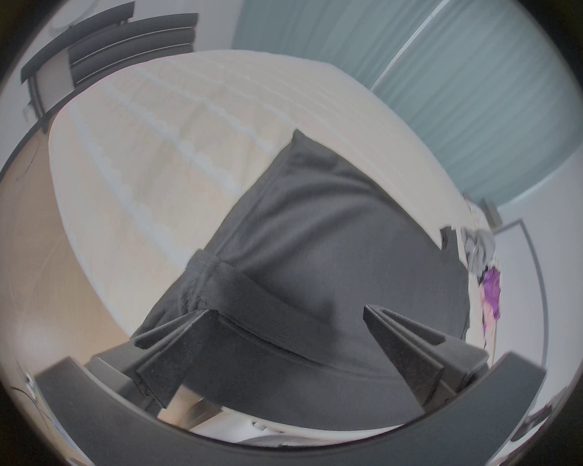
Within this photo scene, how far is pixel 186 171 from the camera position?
13.2 cm

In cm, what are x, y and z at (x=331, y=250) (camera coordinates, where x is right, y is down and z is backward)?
(4.0, 1.7, -15.7)

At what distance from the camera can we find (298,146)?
189 mm

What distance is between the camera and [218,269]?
0.111 meters

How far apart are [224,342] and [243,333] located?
0.015m

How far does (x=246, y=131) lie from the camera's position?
0.590 ft

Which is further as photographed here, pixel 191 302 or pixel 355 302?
pixel 355 302

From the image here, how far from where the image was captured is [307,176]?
181 millimetres

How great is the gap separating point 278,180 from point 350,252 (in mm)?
109

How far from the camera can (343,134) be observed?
278 millimetres

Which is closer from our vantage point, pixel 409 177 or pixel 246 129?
pixel 246 129

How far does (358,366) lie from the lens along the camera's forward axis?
115mm

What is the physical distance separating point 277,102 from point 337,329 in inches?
13.54

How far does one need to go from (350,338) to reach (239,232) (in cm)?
13.9

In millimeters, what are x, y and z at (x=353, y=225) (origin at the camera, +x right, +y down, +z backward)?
(74, -10, -183)

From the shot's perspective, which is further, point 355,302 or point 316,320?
point 355,302

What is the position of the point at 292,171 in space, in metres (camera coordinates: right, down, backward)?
(0.002, -0.071, -0.176)

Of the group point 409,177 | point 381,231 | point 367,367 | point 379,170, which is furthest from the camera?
point 409,177

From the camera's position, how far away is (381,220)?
212mm

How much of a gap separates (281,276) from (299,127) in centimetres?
22.8

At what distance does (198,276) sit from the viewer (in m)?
0.105

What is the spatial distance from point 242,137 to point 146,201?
13.0 centimetres

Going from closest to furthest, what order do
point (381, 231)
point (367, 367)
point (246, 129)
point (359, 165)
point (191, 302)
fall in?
1. point (191, 302)
2. point (367, 367)
3. point (246, 129)
4. point (381, 231)
5. point (359, 165)
